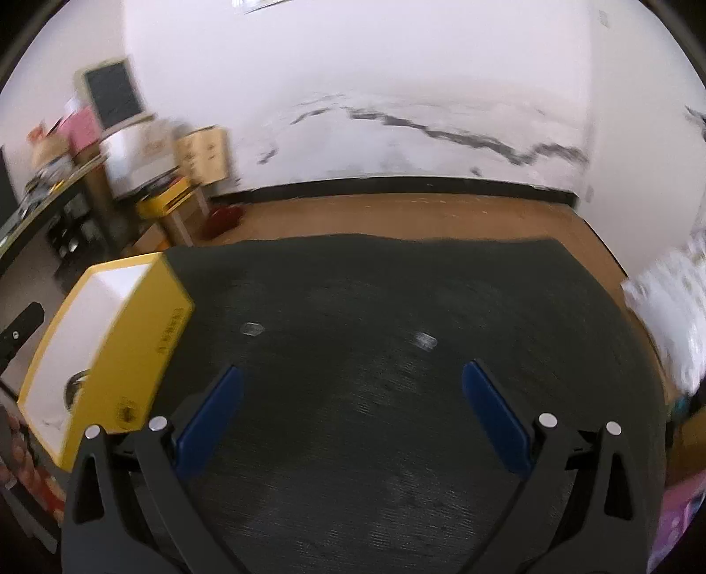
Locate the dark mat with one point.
(397, 309)
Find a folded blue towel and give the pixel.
Not in this picture.
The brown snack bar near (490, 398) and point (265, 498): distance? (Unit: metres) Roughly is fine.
No brown snack bar visible.
